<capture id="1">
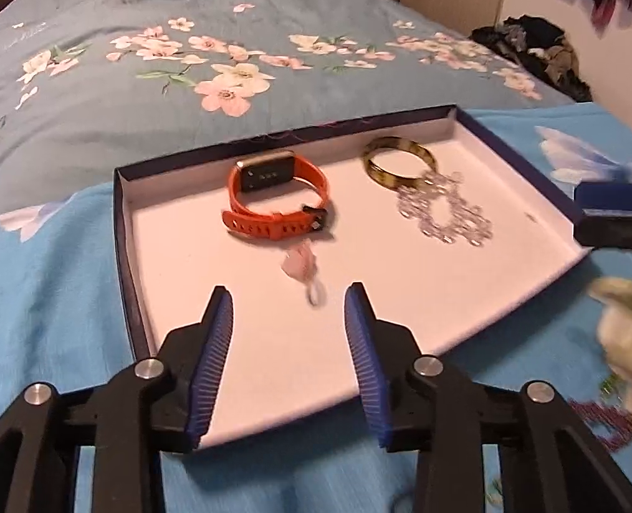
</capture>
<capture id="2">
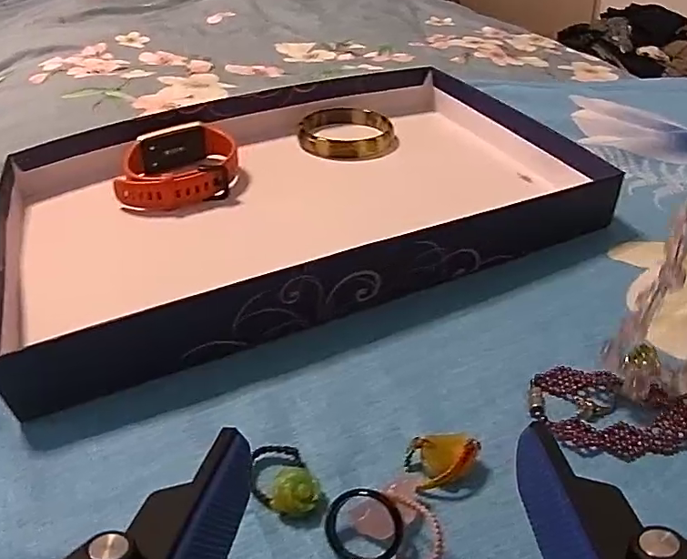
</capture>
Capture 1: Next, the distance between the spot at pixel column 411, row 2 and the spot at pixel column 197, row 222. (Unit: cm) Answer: approx 262.5 cm
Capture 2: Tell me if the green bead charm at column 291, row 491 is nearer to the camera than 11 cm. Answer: No.
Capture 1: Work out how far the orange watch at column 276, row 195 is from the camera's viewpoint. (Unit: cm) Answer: Approximately 26.2 cm.
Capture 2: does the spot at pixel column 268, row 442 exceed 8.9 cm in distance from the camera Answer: Yes.
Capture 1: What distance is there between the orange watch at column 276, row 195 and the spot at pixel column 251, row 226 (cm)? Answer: Straight line: 4.5 cm.
